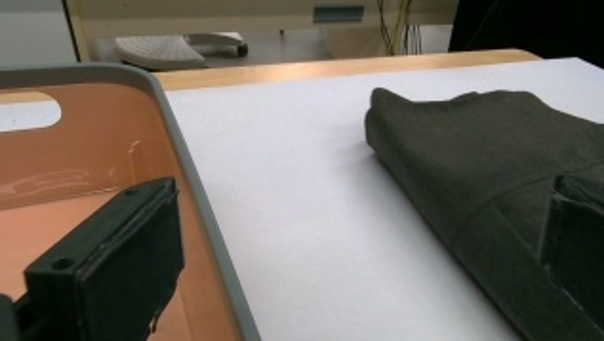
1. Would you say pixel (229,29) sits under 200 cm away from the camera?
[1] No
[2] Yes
[2] Yes
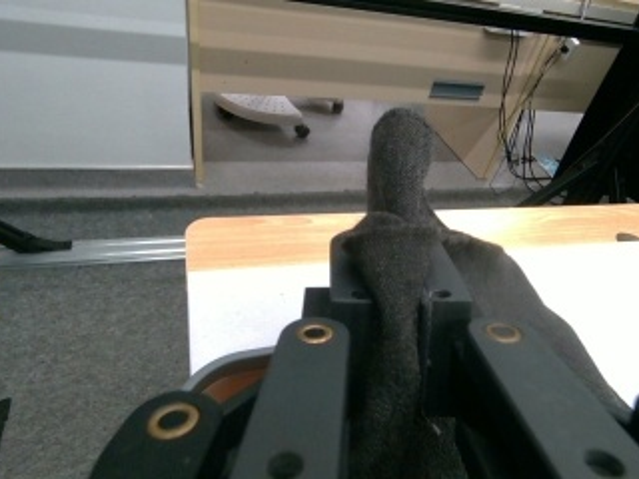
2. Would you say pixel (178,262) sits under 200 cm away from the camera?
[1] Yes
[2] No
[1] Yes
